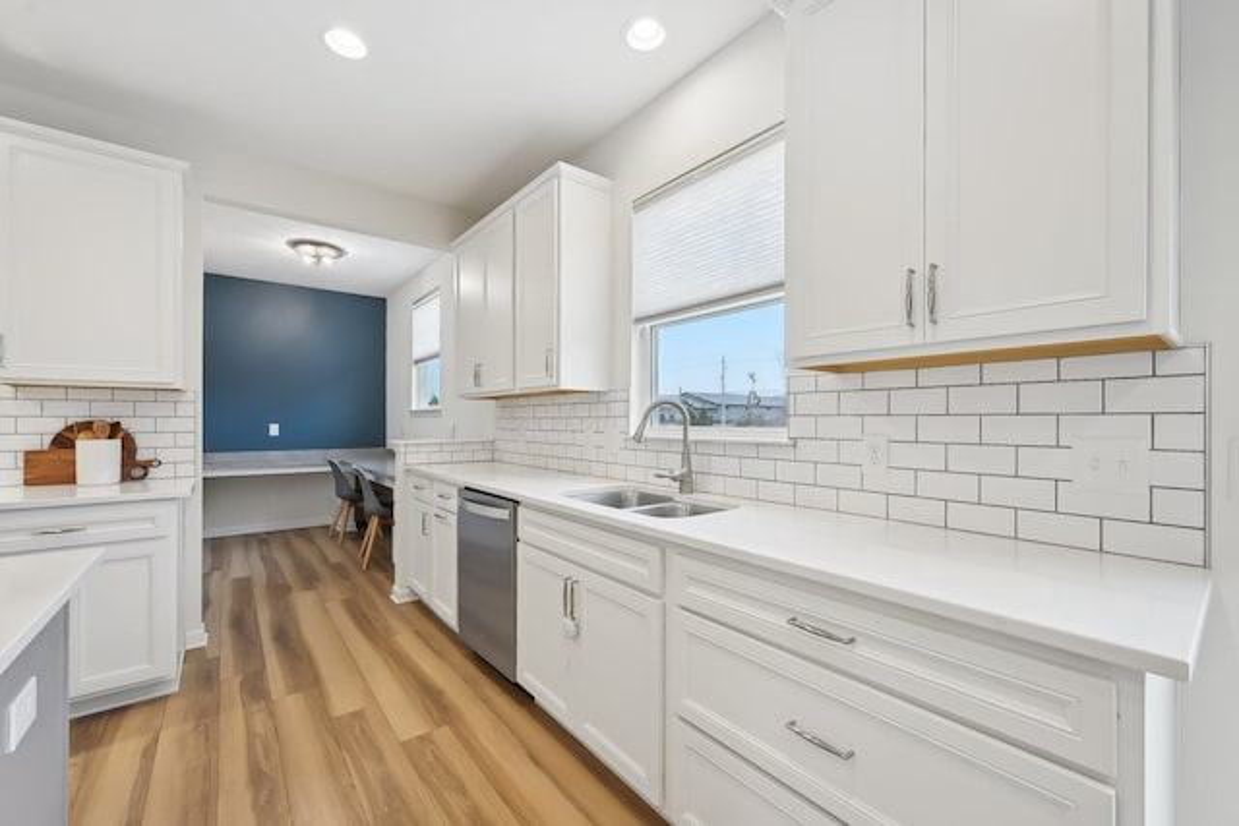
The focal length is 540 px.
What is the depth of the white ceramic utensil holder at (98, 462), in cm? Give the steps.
Endpoints: (98, 438), (98, 486)
Actual size ≈ 21.2 cm
Apparent size = 486 − 438 = 48 px
Distance = focal length × actual size / apparent size = 540 × 21.2 / 48 = 238.5 cm
